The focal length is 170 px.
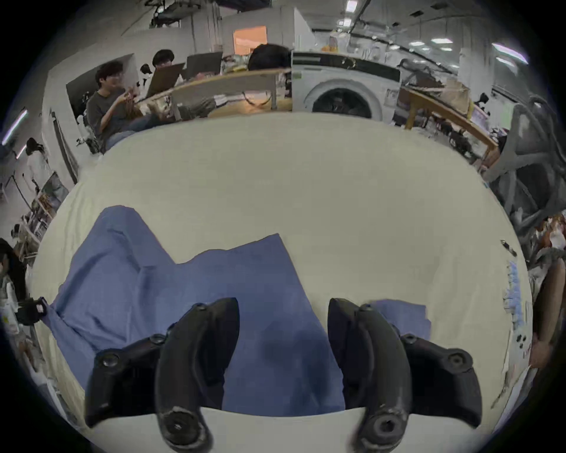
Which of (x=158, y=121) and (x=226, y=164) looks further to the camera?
(x=158, y=121)

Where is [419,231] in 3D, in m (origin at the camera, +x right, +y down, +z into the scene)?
(0.193, 0.006, 0.186)

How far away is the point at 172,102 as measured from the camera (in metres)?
0.793

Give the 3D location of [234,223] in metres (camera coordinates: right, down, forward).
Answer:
(-0.060, -0.003, 0.203)

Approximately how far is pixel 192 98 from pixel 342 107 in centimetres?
90.7

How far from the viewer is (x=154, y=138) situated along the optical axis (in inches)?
20.29

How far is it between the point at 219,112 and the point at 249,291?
1463 millimetres

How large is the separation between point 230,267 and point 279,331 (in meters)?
0.077

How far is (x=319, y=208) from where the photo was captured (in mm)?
215

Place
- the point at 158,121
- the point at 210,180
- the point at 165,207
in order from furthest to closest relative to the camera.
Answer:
the point at 158,121
the point at 210,180
the point at 165,207

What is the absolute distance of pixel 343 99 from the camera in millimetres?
716

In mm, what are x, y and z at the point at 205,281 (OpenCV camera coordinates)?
(-77, 54, 149)

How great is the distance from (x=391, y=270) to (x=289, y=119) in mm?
522

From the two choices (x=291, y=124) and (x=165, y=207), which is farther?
(x=291, y=124)

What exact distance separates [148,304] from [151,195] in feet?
0.712

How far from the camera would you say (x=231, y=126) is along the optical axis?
459mm

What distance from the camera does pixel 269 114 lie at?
528mm

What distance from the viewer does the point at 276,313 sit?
0.435 feet

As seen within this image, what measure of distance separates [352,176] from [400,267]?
0.555 feet

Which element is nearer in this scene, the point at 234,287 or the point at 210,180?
the point at 234,287

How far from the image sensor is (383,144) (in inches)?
14.14

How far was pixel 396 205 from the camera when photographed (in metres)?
0.216

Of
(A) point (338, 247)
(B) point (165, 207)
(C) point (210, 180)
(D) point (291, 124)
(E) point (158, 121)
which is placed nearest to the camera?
(A) point (338, 247)
